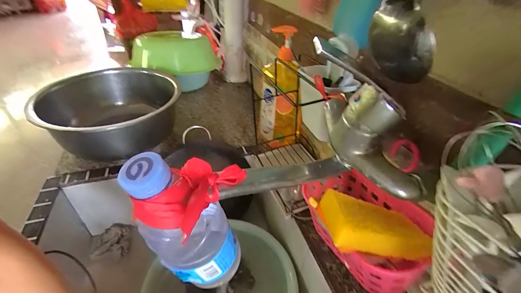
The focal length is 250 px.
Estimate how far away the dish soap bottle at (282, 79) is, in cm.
60.5
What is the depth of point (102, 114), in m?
0.59
